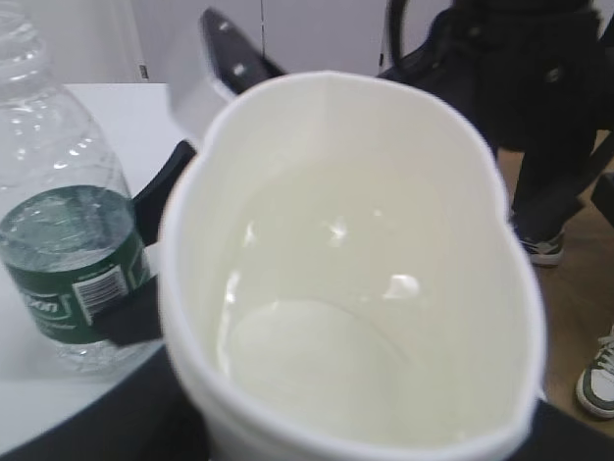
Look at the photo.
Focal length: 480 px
please estimate depth for the point at column 573, row 288
(Unit: mm) Answer in a sentence.
It's 1333 millimeters away.
Work out how far the point at column 586, row 288 is from the camera's viewpoint. (Unit: mm) Answer in a sentence.
The camera is 1335 millimeters from the point at column 586, row 288.
Which sits in front relative to the camera, the point at column 111, row 288 or the point at column 40, row 78? Answer in a sentence.
The point at column 40, row 78 is nearer the lens.
Depth reading at the point at column 290, row 18? (Unit: mm) Tell me briefly.
1472 millimeters, roughly.
is the point at column 68, row 332 behind the point at column 84, row 50 depth-wise
(yes/no)
no
how far the point at column 68, row 332 from the point at column 84, row 50
(Unit: mm) Answer in a sentence.
It comes to 1091 millimeters.
